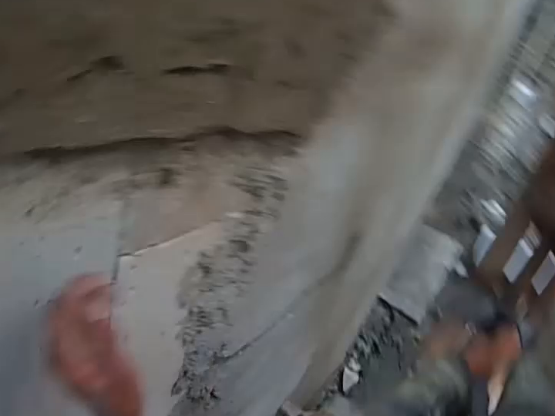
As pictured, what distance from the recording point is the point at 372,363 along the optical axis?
3653 millimetres

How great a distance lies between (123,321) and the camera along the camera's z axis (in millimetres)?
577

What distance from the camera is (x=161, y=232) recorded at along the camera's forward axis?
557mm

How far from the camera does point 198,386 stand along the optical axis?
921mm

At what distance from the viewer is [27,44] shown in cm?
26.3

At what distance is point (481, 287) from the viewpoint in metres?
1.088

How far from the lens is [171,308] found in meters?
0.681

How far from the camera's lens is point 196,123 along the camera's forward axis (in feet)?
1.531

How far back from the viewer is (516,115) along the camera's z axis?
2.403 meters
